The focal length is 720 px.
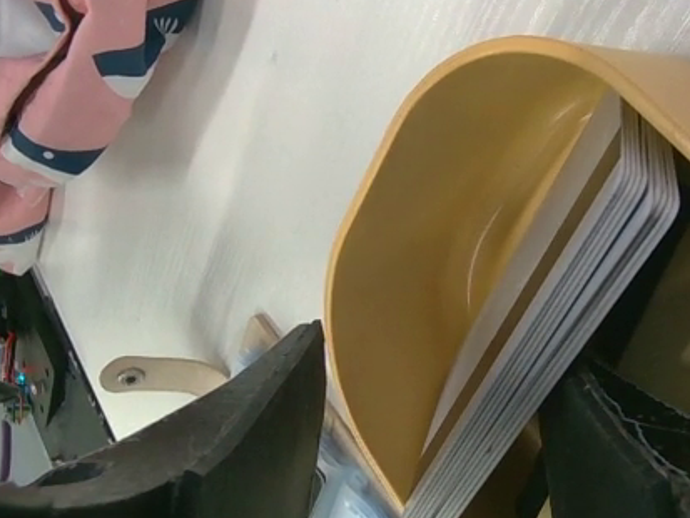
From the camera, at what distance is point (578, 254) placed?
113 millimetres

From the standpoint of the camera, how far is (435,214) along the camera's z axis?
164mm

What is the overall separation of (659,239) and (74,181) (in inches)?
14.94

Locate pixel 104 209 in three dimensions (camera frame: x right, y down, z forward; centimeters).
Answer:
(-12.5, -2.6, 39.9)

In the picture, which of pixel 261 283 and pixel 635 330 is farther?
pixel 261 283

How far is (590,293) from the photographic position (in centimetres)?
11.2

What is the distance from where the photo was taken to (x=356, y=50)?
0.701 feet

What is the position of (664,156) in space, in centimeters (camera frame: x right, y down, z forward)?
(4.9, -1.6, 10.6)

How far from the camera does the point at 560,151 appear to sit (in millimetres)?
153

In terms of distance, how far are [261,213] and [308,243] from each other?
0.031 m

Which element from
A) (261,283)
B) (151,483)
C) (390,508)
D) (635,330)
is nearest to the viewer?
(151,483)

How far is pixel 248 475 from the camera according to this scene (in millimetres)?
88

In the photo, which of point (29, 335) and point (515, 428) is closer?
point (515, 428)

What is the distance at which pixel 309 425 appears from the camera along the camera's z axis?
0.414ft

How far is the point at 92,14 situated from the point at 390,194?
0.465 ft

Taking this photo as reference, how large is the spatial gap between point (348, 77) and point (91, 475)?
0.164 meters

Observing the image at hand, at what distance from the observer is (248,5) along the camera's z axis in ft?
0.846

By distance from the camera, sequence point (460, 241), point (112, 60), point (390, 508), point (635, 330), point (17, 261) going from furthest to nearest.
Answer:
point (17, 261) → point (112, 60) → point (390, 508) → point (460, 241) → point (635, 330)

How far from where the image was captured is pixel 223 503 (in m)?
0.079

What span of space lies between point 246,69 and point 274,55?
0.020 metres

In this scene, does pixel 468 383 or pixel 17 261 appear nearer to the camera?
pixel 468 383

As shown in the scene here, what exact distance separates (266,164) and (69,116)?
7.4cm

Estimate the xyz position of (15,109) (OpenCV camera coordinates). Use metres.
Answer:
(-0.121, -0.056, 0.286)
